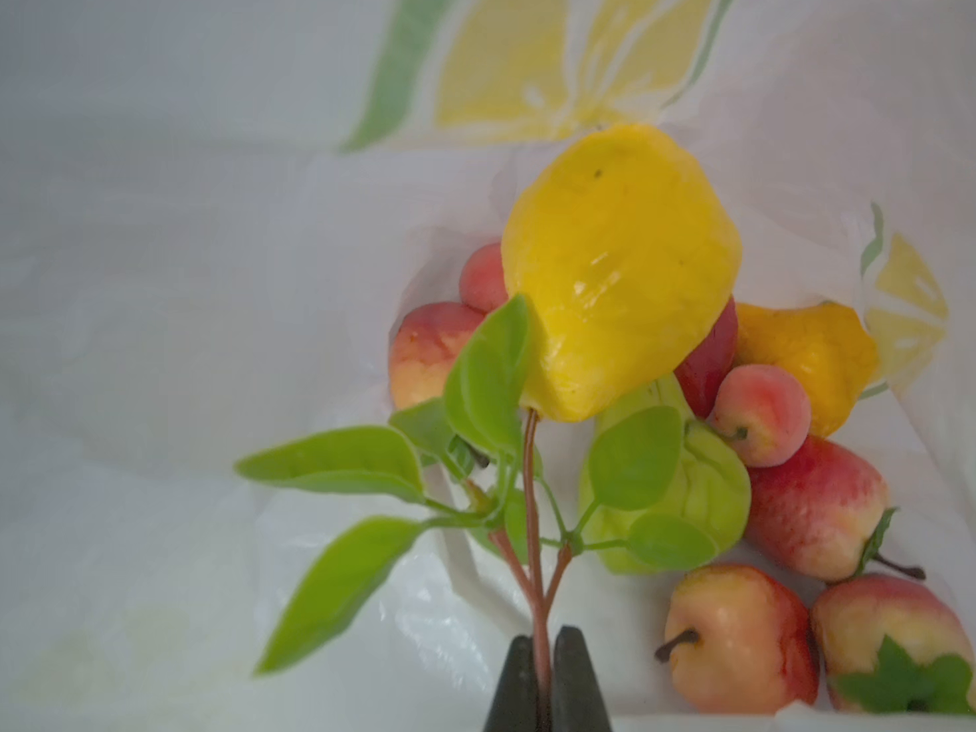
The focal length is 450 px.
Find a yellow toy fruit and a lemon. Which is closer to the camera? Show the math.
Yellow toy fruit: at (816, 341), depth ≈ 21.2 cm
Lemon: at (622, 238), depth ≈ 10.1 cm
Comparison: 10.1 < 21.2
Closer: lemon
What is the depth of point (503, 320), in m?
0.11
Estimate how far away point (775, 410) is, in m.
0.19
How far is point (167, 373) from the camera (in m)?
0.20
